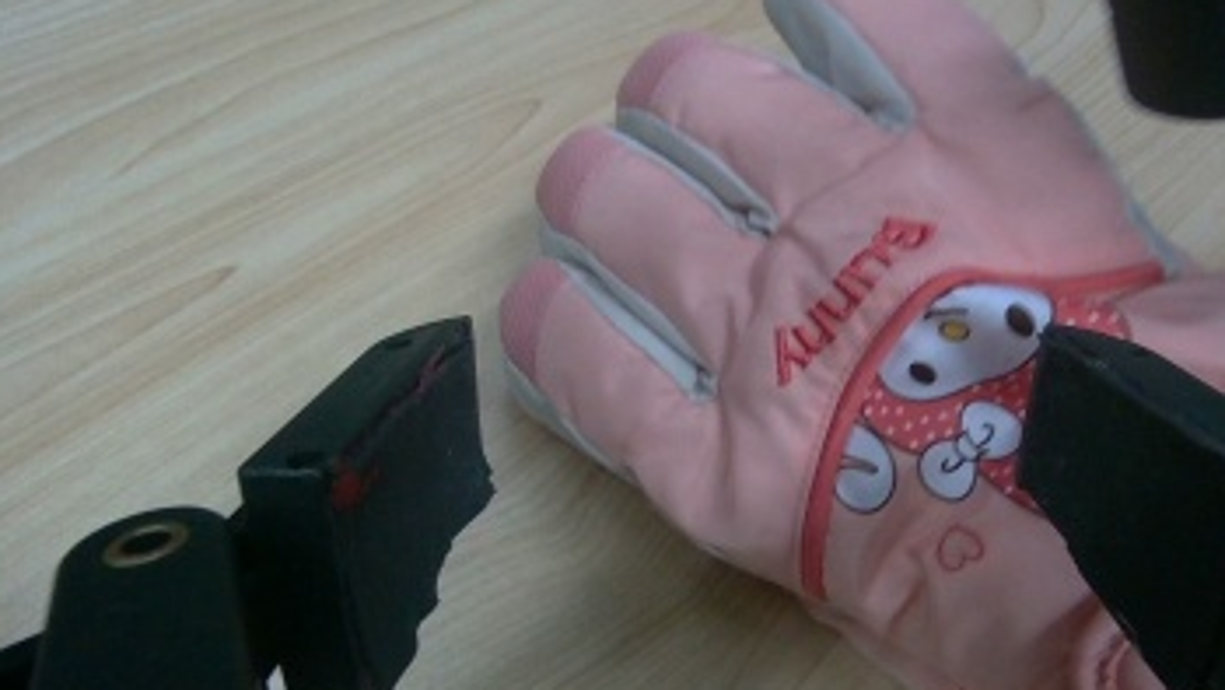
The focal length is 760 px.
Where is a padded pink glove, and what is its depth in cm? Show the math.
Pixel: (827, 229)
Opposite edges: (812, 606), (1123, 192)
Size in the image = sqrt((1123 - 812)^2 + (606 - 192)^2) = 518 px
Real size: about 7.5 cm
Distance from the camera = focal length * real size / size in the image = 760 * 7.5 / 518 = 11.0 cm
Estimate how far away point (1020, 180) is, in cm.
10.5
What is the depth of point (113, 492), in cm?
16.5
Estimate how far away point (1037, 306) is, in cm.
9.7
